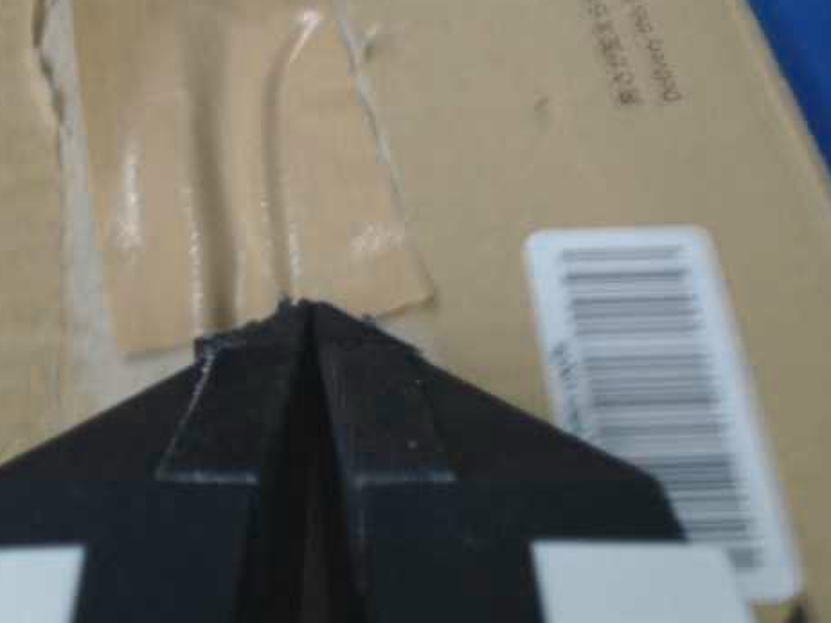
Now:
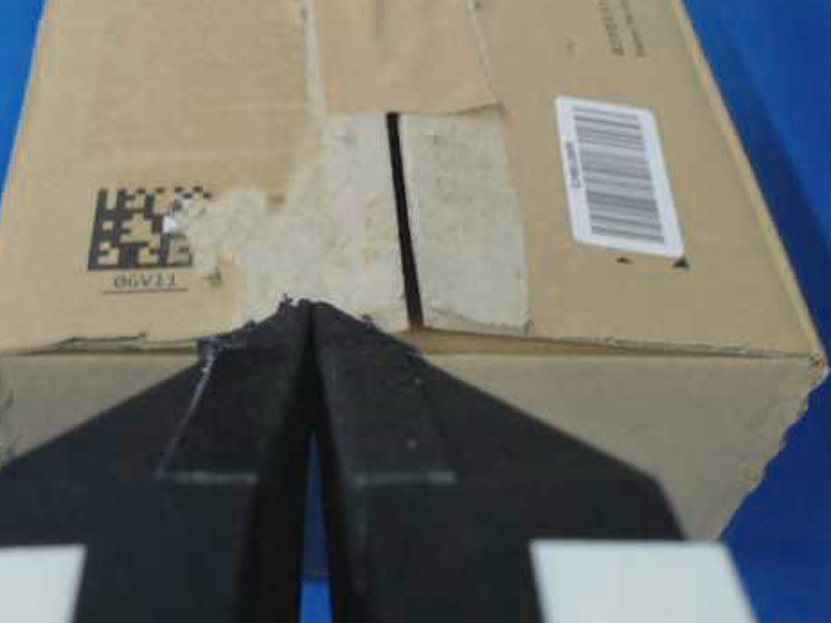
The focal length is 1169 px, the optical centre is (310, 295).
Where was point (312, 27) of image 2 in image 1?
[79, 130]
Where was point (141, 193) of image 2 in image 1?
out of view
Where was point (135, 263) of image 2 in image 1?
out of view
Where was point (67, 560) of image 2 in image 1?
on the gripper
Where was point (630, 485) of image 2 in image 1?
on the gripper
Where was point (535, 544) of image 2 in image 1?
on the gripper
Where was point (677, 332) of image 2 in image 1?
out of view
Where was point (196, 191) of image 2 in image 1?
out of view
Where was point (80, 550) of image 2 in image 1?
on the gripper
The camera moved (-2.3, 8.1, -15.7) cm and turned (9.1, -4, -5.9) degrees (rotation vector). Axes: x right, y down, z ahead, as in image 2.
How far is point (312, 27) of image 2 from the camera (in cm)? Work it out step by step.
Match in image 1: (79, 130)
Lens distortion: small
With the camera's turn undone = (79, 130) rotated by (-9.1, 4, 5.9) degrees = (173, 299)
Parallax in y = 299 - 27 = 272 px
Pixels from centre = 299 - 295 = 4 px
Depth = (focal length · move down - pixels from centre · move ahead) / parallax = (1169 · 8.1 - 4 · (-15.7)) / 272 = (9468.9 - (-62.8)) / 272 = 9531.7 / 272 = 35.0 cm
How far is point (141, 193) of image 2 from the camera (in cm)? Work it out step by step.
Match in image 1: out of view, so can't triangulate
Depth ≈ 30.2 cm
